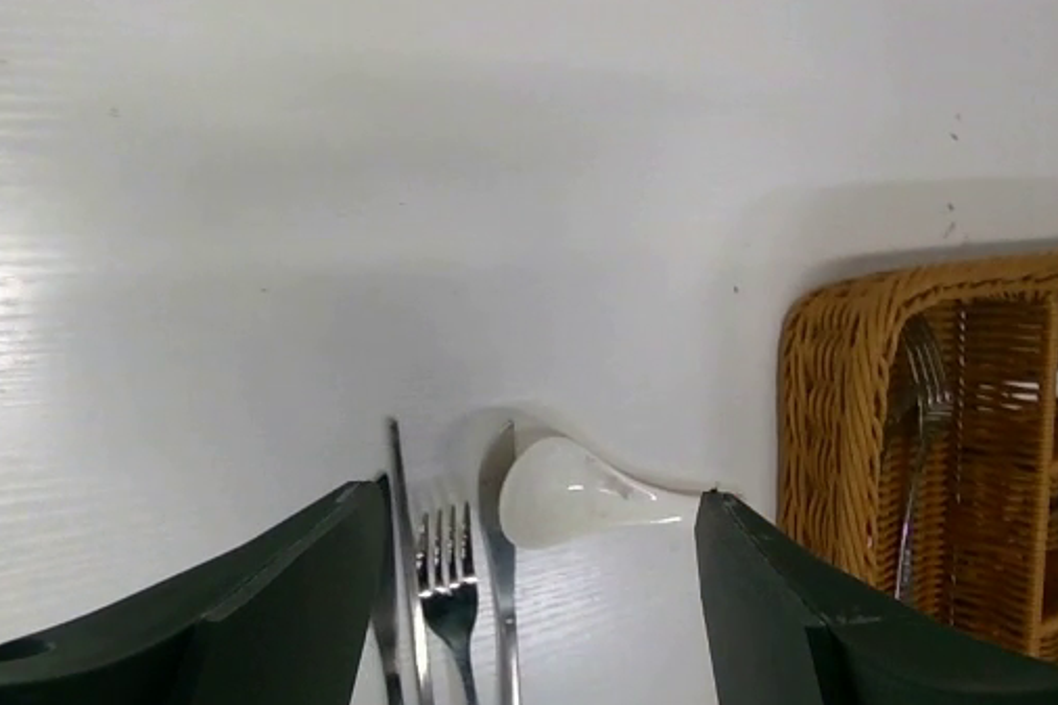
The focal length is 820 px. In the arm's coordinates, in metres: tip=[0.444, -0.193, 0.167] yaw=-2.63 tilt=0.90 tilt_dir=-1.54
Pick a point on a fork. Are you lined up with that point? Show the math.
Fork: at (448, 584)
Going straight down, the gripper lands at: (328, 418)
Offset right in the picture ≈ 0.043 m
Offset up in the picture ≈ -0.066 m
Picture right, in the arm's axes = (cos(yaw), sin(yaw)) = (cos(-2.63), sin(-2.63)) = (-0.872, -0.490)
Picture up, in the arm's axes = (-sin(yaw), cos(yaw)) = (0.490, -0.872)
Move = offset right × picture right + offset up × picture up = 0.043 × (-0.872, -0.490) + (-0.066) × (0.490, -0.872) = (-0.070, 0.036) m
Goal = tip + move = (0.444, -0.193) + (-0.070, 0.036) = (0.374, -0.157) m
Distance to move = √((-0.070)² + 0.036²) = 0.079 m
Lined up (within 0.02 m)? 0.079 ≥ 0.02, so no
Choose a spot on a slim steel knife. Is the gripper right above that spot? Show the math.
Slim steel knife: at (498, 457)
Going straight down, the gripper lands at: (328, 418)
Offset right in the picture ≈ 0.063 m
Offset up in the picture ≈ -0.018 m
Picture right, in the arm's axes = (cos(yaw), sin(yaw)) = (cos(-2.63), sin(-2.63)) = (-0.872, -0.490)
Picture up, in the arm's axes = (-sin(yaw), cos(yaw)) = (0.490, -0.872)
Move = offset right × picture right + offset up × picture up = 0.063 × (-0.872, -0.490) + (-0.018) × (0.490, -0.872) = (-0.064, -0.015) m
Goal = tip + move = (0.444, -0.193) + (-0.064, -0.015) = (0.380, -0.208) m
Distance to move = √((-0.064)² + (-0.015)²) = 0.066 m
Lined up (within 0.02 m)? 0.066 ≥ 0.02, so no
